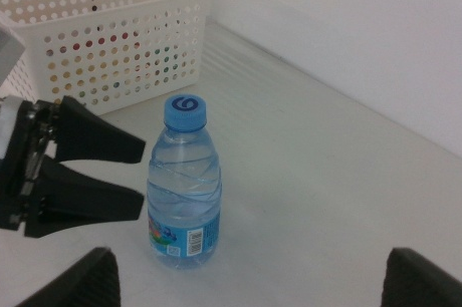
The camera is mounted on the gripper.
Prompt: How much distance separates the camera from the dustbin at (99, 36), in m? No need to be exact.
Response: 0.52 m

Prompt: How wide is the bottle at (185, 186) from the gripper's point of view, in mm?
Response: 60 mm

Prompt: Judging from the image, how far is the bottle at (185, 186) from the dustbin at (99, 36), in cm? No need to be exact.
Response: 26 cm

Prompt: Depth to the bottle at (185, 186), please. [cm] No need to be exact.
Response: 35 cm

